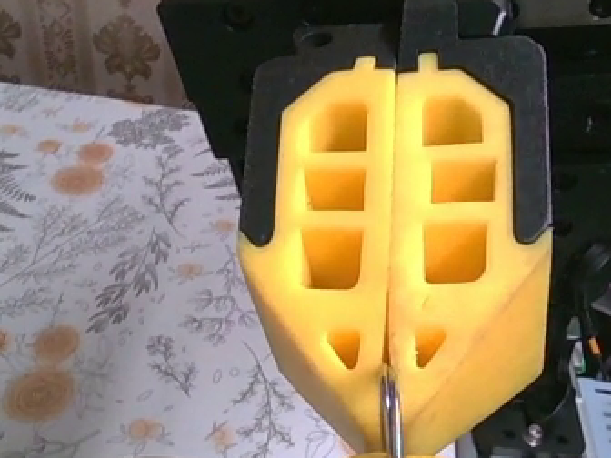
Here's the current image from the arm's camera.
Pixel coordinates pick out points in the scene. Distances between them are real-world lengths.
**How far would I have to move to get from the spot at (x=104, y=282) to the spot at (x=279, y=288) in a straight line?**
Roughly 43.5 centimetres

**Give me the range from the camera to the spot at (x=577, y=219).**
Roughly 16.6 centimetres

**How much distance separates the camera from the spot at (x=442, y=202)?**
Roughly 11.1 centimetres

**distance from camera to the spot at (x=302, y=0)?**
Roughly 14.0 centimetres

**depth of the spot at (x=104, y=282)**
Roughly 52.2 centimetres

**Looking at this photo, is the spot at (x=13, y=20) farther from the camera than the spot at (x=279, y=288)?**
Yes

